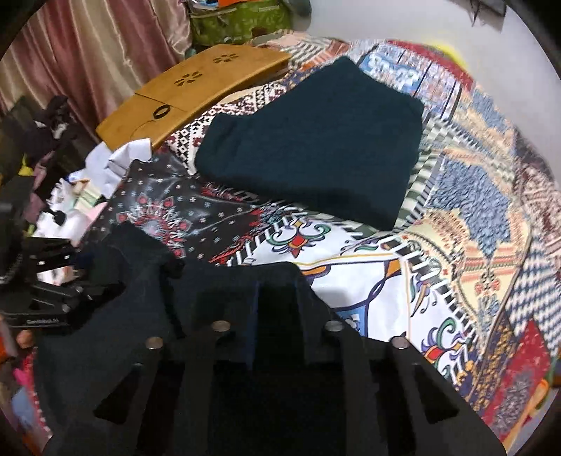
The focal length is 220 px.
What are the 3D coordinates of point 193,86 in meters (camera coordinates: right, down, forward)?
(-0.191, -0.349, 0.406)

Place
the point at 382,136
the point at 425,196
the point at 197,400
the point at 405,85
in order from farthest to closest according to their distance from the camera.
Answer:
1. the point at 405,85
2. the point at 382,136
3. the point at 425,196
4. the point at 197,400

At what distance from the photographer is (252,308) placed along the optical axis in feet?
0.284

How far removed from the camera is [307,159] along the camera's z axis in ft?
0.689

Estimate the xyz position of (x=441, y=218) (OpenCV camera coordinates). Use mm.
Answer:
(142, -12, 142)

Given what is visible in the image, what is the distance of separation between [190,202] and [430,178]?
0.277 metres

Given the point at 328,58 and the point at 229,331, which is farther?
the point at 328,58

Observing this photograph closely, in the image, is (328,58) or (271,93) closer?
(271,93)

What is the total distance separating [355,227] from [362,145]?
0.108m

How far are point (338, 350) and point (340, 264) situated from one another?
72mm

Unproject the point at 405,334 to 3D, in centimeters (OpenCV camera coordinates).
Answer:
(8.1, 6.3, 10.5)

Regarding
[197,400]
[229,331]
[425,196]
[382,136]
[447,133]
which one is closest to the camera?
[197,400]

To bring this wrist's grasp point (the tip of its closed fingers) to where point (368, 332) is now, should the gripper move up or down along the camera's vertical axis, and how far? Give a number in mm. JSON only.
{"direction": "down", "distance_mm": 20}

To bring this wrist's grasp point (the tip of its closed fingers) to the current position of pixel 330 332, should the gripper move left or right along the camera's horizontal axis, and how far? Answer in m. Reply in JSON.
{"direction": "right", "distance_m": 0.020}

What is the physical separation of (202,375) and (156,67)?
63.16 inches

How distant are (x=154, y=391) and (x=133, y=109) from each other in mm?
615

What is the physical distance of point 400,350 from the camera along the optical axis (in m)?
0.061

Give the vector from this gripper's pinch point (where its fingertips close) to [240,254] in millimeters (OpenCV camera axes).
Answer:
(-28, -20, 43)

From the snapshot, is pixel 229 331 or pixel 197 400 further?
pixel 229 331

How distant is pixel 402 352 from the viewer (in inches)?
2.37

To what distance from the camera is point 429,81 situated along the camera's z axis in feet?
0.902

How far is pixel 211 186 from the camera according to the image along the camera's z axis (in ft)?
0.844

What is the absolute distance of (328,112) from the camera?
25.9 centimetres

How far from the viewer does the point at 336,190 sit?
0.579 ft

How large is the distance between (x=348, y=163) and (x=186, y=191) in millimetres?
186

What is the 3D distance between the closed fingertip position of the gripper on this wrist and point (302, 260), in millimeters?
28

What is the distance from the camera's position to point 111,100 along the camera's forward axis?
33.82 inches
